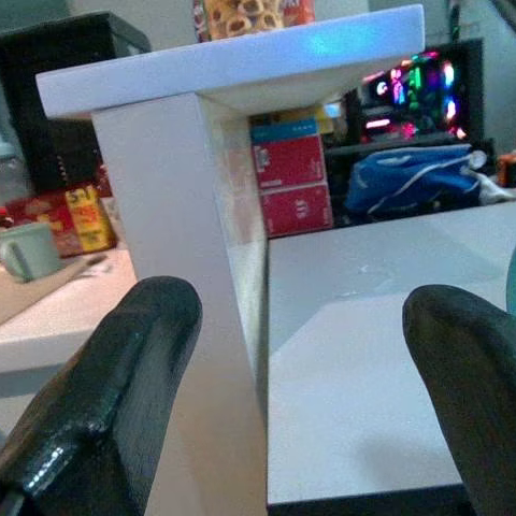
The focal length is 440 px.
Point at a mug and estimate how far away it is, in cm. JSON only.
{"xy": [28, 252], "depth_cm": 66.4}
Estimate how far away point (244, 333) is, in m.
0.40
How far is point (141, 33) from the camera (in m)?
1.02
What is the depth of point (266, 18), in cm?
50.7
